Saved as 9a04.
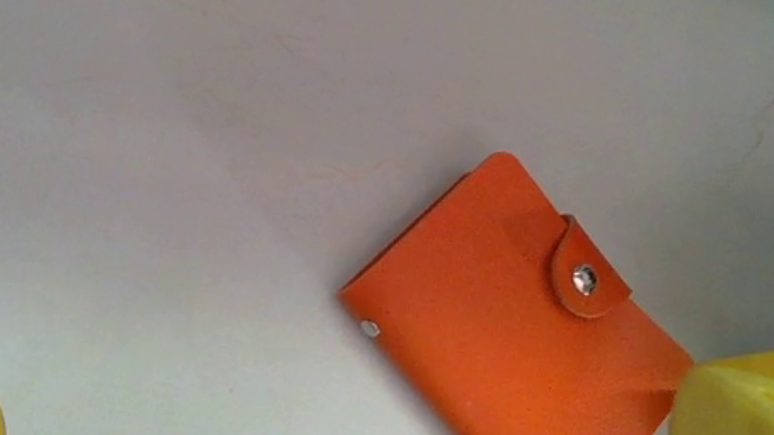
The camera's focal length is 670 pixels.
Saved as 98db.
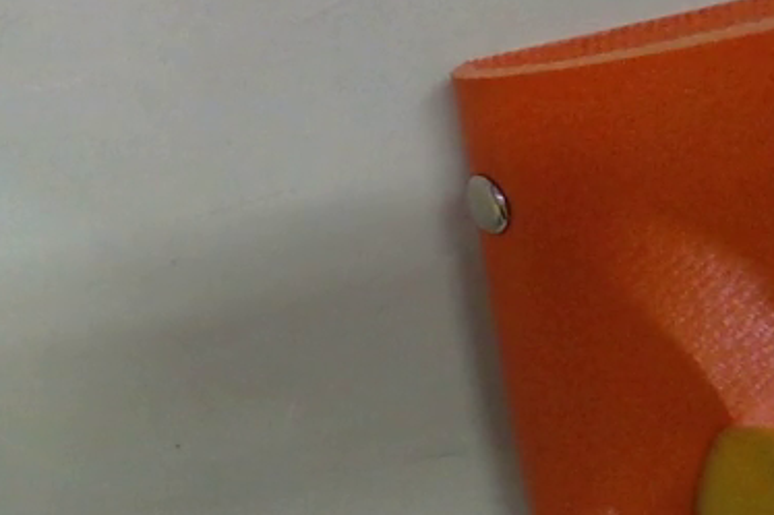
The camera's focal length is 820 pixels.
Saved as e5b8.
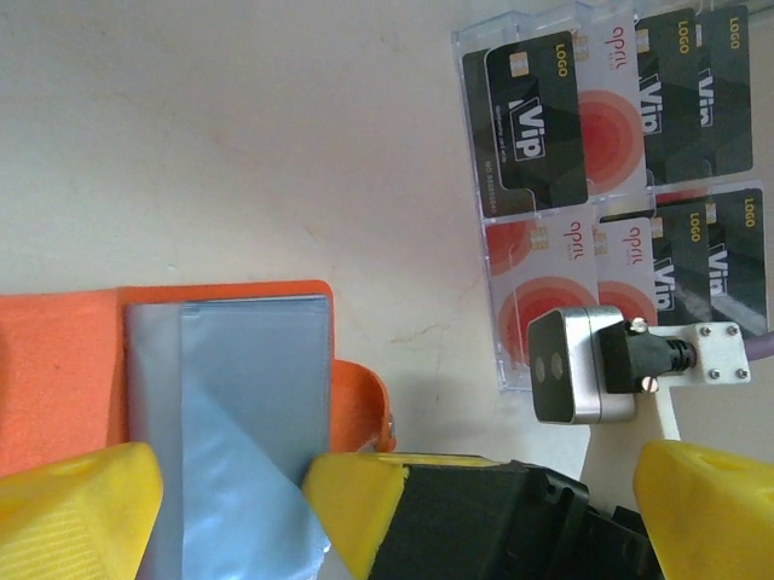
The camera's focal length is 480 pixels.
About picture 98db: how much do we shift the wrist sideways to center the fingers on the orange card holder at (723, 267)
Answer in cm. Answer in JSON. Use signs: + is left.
{"left_cm": -4.4}
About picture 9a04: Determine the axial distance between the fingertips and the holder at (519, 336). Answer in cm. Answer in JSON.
{"value_cm": 9.6}
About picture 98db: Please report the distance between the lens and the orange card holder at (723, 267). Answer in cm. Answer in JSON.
{"value_cm": 8.6}
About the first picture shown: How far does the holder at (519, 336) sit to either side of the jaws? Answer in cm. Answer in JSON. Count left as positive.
{"left_cm": -5.9}
